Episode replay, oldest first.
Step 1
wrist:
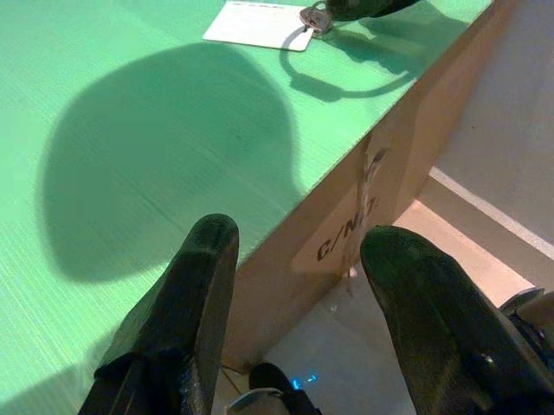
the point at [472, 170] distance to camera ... 61.0cm.
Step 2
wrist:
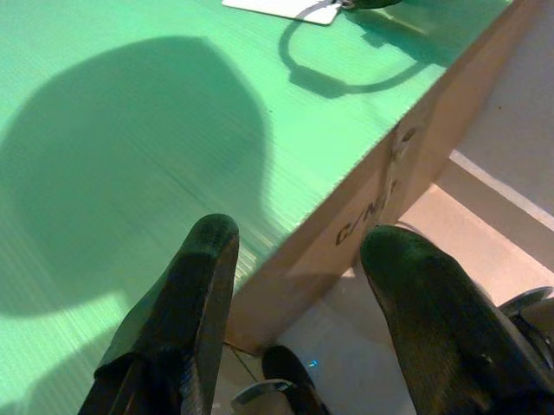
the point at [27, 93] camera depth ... 21.3cm.
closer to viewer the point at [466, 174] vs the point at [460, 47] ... The point at [460, 47].
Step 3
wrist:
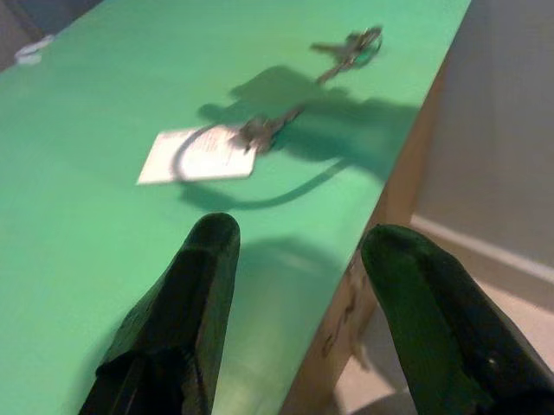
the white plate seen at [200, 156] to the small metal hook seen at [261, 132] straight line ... 4.4cm.
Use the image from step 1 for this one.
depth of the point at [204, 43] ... 24.9cm.
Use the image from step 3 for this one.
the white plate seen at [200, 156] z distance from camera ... 23.3cm.
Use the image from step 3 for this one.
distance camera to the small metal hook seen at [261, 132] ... 23.8cm.
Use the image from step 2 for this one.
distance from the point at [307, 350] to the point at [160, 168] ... 57.8cm.
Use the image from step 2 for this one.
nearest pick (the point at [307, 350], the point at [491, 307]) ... The point at [491, 307].
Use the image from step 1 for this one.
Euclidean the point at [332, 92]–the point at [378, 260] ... 15.7cm.
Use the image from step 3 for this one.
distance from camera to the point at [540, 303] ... 64.5cm.
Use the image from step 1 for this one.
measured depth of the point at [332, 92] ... 22.3cm.
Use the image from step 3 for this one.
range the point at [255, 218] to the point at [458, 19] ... 23.0cm.
